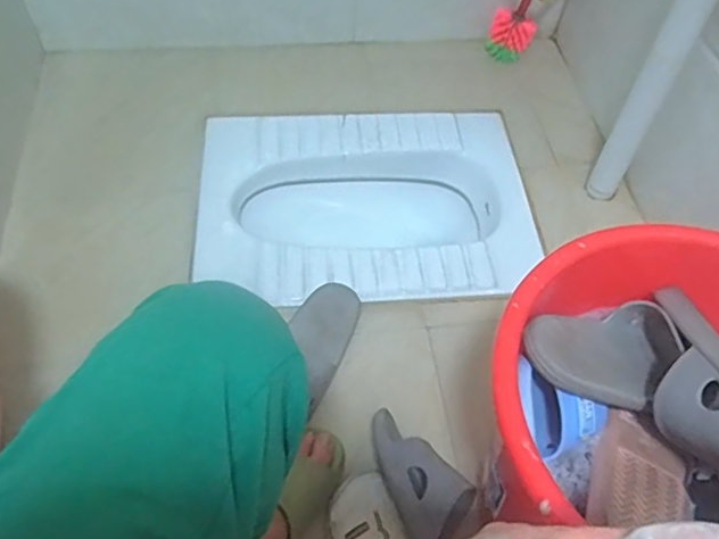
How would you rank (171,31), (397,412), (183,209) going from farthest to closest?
(171,31) → (183,209) → (397,412)

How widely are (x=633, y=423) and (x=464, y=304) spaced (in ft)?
1.258

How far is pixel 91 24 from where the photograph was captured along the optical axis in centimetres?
122.7

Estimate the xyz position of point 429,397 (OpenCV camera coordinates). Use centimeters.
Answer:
(9.4, 17.2, 86.4)

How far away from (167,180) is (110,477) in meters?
0.806

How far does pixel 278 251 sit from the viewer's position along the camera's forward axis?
3.226 ft

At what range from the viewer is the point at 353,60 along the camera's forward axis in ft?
4.130

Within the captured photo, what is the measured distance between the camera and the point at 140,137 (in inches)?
44.07

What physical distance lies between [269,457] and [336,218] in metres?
0.806

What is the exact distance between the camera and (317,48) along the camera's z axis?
1268 millimetres

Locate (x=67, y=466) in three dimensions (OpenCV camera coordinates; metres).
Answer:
(-0.152, 0.103, 0.340)

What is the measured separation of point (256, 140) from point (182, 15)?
1.160 ft

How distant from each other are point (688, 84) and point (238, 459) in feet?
2.725

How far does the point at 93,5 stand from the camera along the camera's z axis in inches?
47.32

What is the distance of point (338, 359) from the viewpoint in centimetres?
88.0

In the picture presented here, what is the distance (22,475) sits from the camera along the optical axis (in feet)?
1.116

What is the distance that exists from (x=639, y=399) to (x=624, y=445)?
0.050 m

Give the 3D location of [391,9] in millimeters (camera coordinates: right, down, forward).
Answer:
(64, -510, 1262)

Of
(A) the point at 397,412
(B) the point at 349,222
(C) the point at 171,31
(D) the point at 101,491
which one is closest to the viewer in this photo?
(D) the point at 101,491

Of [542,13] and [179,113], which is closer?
[179,113]

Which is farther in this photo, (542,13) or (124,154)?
(542,13)

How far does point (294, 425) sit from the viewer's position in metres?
0.417

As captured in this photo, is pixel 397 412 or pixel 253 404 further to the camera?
pixel 397 412
